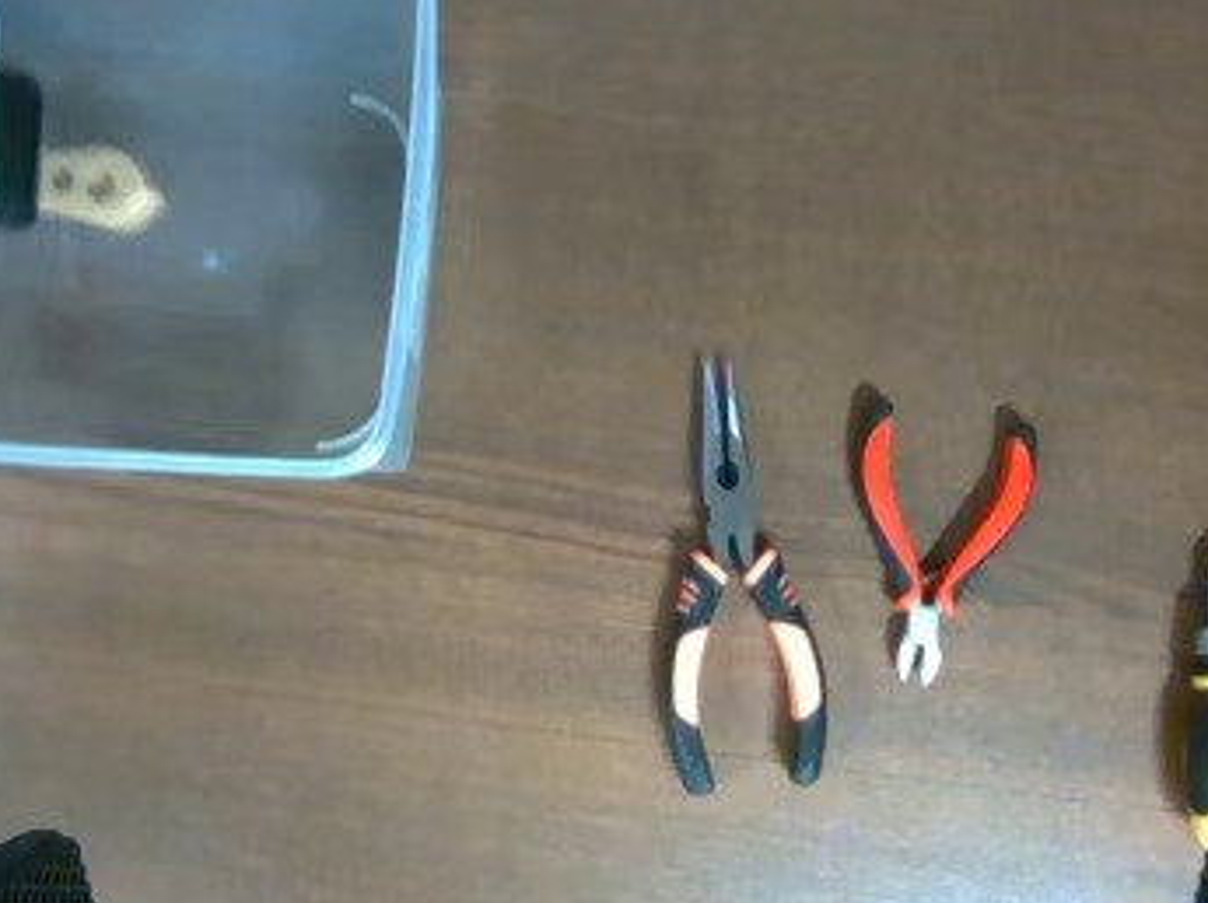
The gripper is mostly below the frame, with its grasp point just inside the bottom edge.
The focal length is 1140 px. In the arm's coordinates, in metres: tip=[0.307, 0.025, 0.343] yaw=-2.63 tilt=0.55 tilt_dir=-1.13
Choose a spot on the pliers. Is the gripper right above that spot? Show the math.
Pliers: at (740, 547)
Where the gripper would land: (604, 676)
Error right in the image ≈ 0.053 m
Error up in the image ≈ 0.051 m
Image right, in the arm's axes = (cos(yaw), sin(yaw)) = (cos(-2.63), sin(-2.63)) = (-0.872, -0.490)
Image up, in the arm's axes = (-sin(yaw), cos(yaw)) = (0.490, -0.872)
Move = error right · image right + error up · image up = 0.053 · (-0.872, -0.490) + 0.051 · (0.490, -0.872) = (-0.021, -0.070) m
Target = tip + move = (0.307, 0.025) + (-0.021, -0.070) = (0.286, -0.045) m
Distance to move = √((-0.021)² + (-0.070)²) = 0.073 m
Lined up (within 0.02 m)? 0.073 ≥ 0.02, so no
